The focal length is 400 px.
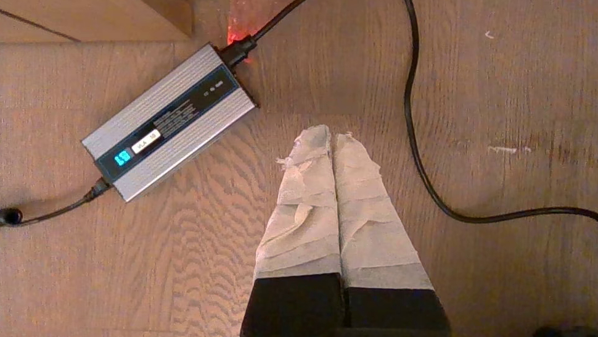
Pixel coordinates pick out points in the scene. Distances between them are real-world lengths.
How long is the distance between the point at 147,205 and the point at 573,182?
0.599 m

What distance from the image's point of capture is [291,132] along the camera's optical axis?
0.556 meters

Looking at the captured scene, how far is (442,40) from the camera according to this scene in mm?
545

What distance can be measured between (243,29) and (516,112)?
393 mm

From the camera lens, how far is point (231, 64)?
1.679 feet

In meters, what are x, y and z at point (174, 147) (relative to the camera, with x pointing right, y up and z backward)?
(-0.160, 0.027, -0.506)

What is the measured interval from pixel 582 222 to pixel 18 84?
2.681 ft

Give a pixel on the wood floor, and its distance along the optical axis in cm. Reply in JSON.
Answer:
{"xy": [510, 84], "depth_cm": 55.1}

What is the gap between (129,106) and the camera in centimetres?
50.8

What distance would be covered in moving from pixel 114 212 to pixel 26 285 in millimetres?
175

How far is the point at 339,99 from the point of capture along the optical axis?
0.552 meters

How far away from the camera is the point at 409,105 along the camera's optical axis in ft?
1.779

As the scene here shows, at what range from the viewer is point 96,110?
55.2cm

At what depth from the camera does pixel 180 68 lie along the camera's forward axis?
50.0 centimetres

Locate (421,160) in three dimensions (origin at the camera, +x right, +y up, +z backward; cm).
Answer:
(16.8, 1.1, -56.1)
